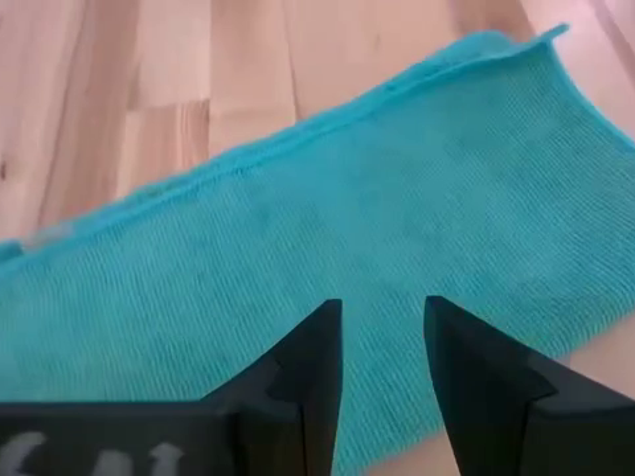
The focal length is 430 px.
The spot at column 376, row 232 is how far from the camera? Approx. 0.178m
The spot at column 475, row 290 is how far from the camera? Approx. 0.161m
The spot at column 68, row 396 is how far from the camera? Approx. 0.160m
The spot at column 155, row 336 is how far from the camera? Approx. 0.167m
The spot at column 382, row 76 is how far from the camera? Approx. 0.218m
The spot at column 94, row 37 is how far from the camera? Approx. 0.253m
